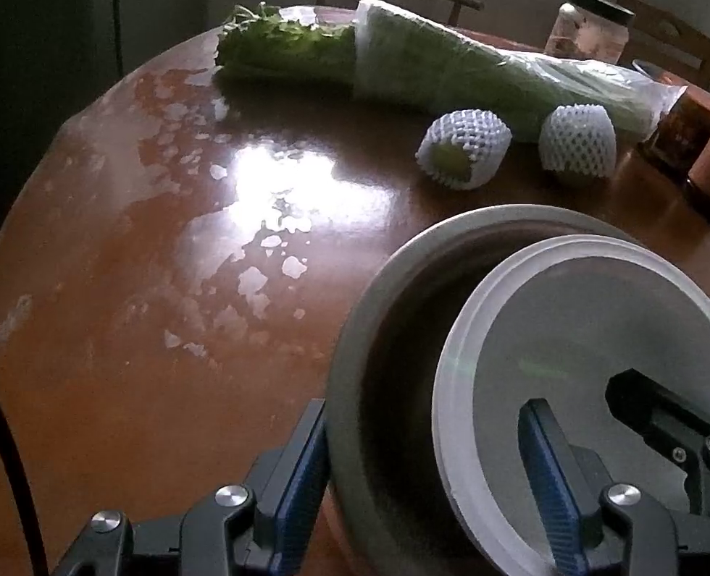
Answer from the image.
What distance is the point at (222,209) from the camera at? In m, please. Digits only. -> 0.255
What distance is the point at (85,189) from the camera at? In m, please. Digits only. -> 0.255
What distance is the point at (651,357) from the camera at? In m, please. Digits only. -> 0.125
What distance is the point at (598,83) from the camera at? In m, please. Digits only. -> 0.324
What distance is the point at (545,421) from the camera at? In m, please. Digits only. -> 0.097
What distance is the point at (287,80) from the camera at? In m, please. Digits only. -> 0.359
